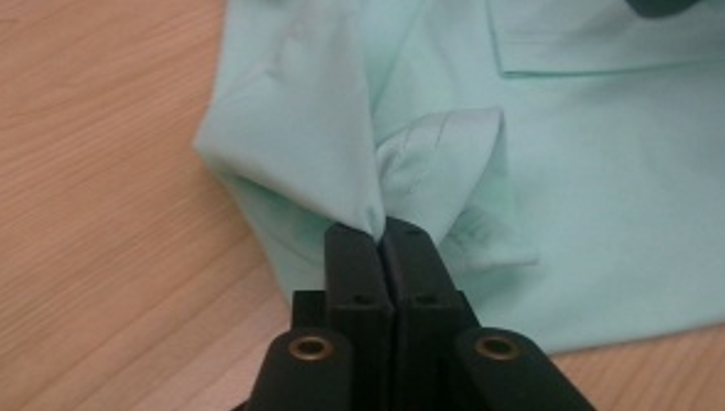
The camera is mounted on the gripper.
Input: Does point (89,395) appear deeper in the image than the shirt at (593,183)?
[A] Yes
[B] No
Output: B
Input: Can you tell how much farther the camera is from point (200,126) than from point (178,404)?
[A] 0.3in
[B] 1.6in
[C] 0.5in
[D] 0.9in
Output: B
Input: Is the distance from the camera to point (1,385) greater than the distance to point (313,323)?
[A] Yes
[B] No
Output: A
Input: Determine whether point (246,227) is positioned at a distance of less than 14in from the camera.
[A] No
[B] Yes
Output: B
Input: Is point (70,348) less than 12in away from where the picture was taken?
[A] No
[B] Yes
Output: B
